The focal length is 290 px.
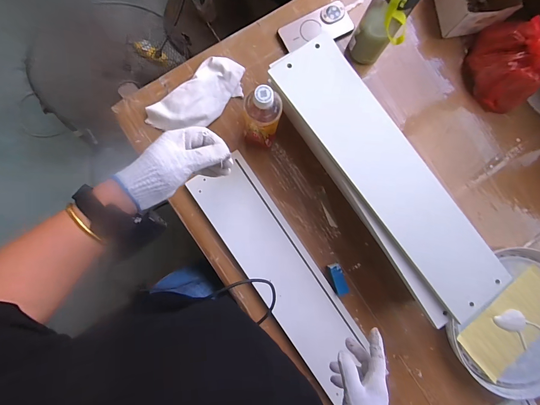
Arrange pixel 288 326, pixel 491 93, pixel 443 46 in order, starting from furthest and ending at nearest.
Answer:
pixel 443 46
pixel 491 93
pixel 288 326

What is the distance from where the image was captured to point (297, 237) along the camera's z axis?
24.32 inches

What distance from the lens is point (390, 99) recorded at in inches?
26.59

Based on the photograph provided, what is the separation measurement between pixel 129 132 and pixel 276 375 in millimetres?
555

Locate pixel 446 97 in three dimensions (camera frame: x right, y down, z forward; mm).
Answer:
(424, -253, 692)

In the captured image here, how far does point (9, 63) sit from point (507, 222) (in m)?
2.589

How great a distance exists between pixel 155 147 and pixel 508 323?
79.2 cm

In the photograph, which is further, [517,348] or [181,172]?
[517,348]

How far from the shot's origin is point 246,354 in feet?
1.599

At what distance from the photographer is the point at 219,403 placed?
0.456 meters

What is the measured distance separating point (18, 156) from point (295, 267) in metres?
1.737

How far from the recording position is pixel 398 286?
2.065ft

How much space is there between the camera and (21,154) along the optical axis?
158.3 cm

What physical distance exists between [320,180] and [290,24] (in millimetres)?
358

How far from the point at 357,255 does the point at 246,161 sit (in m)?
0.317

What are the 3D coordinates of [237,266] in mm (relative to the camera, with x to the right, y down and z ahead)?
(-68, 134, 607)

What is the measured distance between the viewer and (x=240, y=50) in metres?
0.654

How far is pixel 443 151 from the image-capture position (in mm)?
696

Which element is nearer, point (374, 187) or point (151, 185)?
point (151, 185)

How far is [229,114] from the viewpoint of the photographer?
25.49 inches

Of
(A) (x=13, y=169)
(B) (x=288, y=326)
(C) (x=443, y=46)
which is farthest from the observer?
(A) (x=13, y=169)

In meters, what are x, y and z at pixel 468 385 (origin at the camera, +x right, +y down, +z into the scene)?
(0.431, 0.398, 0.609)

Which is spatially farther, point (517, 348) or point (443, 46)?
point (443, 46)
